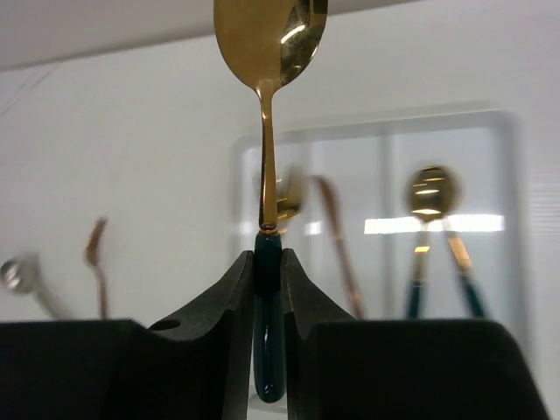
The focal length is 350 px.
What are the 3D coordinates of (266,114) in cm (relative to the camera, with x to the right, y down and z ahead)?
(-0.6, -3.8, 13.5)

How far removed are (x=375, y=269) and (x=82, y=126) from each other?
432 millimetres

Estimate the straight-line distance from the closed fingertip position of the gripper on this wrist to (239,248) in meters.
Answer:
0.239

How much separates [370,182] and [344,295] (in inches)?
4.49

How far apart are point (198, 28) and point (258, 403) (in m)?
0.444

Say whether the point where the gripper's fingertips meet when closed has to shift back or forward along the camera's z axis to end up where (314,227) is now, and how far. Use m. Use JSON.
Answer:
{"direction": "forward", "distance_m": 0.205}

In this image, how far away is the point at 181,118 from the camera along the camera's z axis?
0.427m

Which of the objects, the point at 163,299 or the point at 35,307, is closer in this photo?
the point at 163,299

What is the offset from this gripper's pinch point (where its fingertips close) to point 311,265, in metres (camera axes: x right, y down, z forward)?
(0.036, 0.034, 0.202)

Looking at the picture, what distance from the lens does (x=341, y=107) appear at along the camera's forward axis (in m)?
0.364

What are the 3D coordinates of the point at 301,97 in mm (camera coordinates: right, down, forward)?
(22, -126, 379)

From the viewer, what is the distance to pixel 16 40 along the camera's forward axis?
1.549 ft

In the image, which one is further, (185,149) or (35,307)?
(35,307)

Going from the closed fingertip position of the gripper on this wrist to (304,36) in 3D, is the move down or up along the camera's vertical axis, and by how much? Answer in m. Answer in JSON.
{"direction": "up", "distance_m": 0.083}

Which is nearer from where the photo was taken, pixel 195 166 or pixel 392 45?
pixel 392 45

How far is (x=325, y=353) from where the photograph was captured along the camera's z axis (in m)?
0.036

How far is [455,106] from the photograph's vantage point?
1.078ft

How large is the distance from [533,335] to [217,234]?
0.314 m

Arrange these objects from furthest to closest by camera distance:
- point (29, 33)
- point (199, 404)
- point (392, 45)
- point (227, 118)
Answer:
point (29, 33), point (227, 118), point (392, 45), point (199, 404)

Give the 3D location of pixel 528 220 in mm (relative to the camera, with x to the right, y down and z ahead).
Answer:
(216, 7, 300)

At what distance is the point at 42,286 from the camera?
469 mm

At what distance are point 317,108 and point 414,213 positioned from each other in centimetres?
15.1

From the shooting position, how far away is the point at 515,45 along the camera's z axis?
12.51 inches

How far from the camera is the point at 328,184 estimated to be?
0.354 m

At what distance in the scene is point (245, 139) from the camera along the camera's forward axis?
0.396 meters

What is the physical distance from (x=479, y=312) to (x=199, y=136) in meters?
0.345

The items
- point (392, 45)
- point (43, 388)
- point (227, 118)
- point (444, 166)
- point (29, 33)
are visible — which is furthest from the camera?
point (29, 33)
